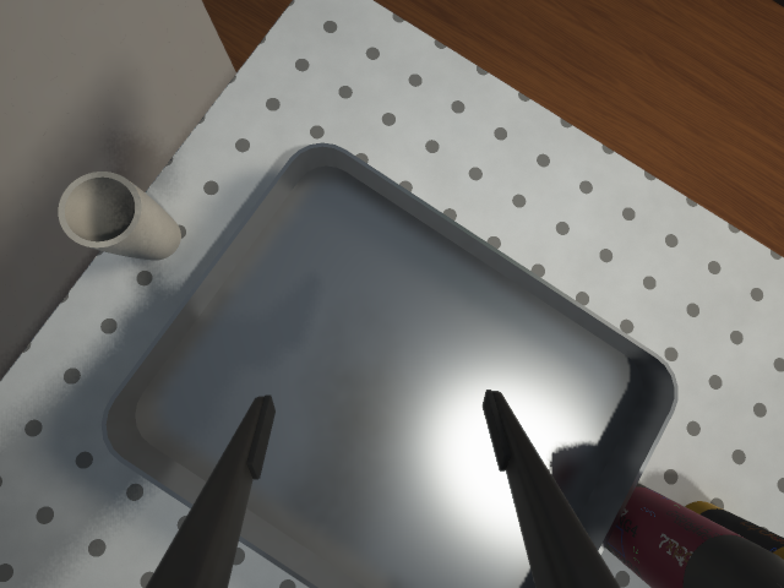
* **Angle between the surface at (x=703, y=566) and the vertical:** 0°
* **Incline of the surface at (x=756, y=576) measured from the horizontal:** 60°
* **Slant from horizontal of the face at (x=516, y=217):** 0°
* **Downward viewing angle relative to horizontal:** 82°
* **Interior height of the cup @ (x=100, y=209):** 0.07 m
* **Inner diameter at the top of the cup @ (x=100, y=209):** 0.04 m
